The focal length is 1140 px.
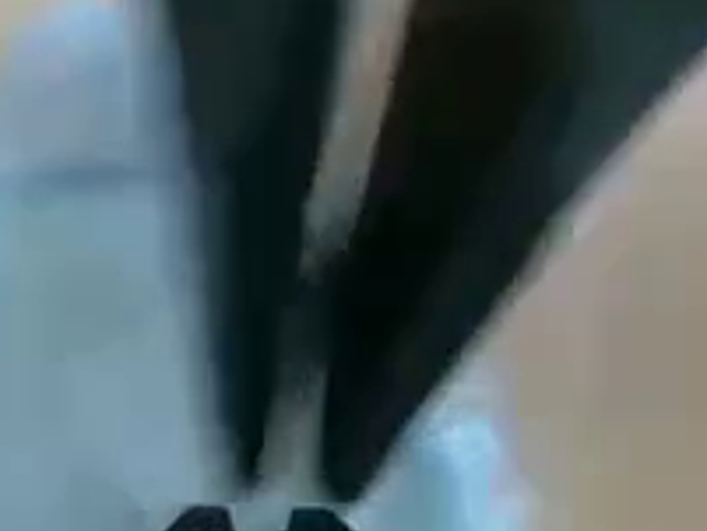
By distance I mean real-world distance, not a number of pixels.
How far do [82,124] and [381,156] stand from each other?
13.8 centimetres

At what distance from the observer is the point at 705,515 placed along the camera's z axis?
0.238m

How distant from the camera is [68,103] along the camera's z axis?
0.719 ft

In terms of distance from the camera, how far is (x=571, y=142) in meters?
0.087

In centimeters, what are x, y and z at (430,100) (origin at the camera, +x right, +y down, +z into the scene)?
(0.5, -1.2, 8.6)

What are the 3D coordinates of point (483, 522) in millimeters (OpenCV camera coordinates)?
(25, 50, 225)

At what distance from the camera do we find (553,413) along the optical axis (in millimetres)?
234

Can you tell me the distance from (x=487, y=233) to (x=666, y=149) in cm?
17.3

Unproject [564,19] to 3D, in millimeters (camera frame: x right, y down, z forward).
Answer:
(13, -16, 80)

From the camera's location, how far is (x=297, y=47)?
0.094 metres

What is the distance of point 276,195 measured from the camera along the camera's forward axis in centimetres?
9.8

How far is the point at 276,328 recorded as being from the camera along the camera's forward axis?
102 millimetres

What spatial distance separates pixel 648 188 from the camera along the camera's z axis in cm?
24.9

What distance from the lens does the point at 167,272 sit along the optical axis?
212mm
